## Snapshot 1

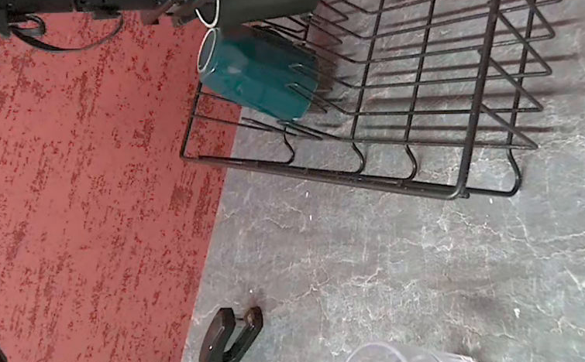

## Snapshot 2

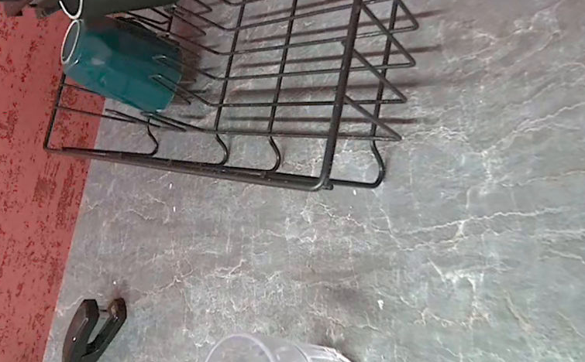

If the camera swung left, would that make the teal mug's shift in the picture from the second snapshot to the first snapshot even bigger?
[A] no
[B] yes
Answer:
B
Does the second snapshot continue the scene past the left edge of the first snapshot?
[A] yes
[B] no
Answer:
B
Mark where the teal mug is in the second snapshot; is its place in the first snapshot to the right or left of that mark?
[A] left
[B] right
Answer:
B
